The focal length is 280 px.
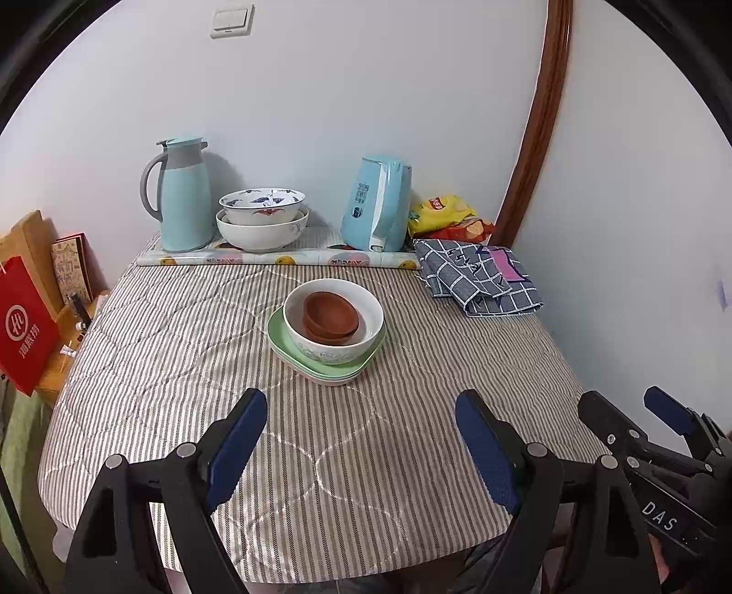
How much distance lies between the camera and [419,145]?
1.936 feet

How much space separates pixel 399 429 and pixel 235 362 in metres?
0.227

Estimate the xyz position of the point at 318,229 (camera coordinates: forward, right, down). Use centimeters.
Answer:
(66.2, -10.6, -21.6)

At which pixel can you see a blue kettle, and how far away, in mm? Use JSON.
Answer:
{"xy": [378, 210], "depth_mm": 524}

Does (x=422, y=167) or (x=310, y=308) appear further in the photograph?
(x=422, y=167)

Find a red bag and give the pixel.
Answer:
(25, 320)

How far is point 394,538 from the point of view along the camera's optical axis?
21.8cm

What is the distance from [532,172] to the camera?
2.021ft

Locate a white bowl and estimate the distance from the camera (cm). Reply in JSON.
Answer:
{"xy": [336, 350], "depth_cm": 30.7}

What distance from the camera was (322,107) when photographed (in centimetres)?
49.2

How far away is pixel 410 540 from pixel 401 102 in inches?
31.04

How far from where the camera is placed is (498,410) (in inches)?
13.97

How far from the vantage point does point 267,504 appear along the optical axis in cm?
22.5

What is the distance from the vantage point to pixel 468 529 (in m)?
0.228

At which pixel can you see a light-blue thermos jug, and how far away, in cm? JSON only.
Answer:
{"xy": [181, 197], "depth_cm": 43.2}

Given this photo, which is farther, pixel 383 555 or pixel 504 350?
pixel 504 350

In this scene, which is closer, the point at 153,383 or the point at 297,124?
the point at 153,383

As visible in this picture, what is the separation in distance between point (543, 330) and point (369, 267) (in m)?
0.405

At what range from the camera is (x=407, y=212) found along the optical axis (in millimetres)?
577

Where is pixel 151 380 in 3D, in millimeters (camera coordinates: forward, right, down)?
(292, -281, 85)

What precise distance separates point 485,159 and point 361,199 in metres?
0.409

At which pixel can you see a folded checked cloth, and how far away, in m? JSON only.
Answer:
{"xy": [481, 274], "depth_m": 0.552}

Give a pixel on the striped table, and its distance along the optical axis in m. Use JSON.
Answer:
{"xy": [366, 494], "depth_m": 0.252}
